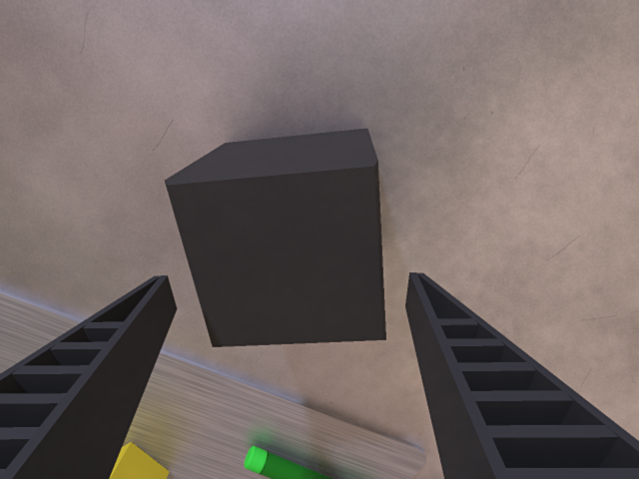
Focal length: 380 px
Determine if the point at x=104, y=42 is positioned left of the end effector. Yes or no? Yes
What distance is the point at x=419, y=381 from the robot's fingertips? 12 cm
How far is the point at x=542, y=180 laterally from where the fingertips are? Right by 9 cm
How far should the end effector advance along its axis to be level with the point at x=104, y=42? 7 cm
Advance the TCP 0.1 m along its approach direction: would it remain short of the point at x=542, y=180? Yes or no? No
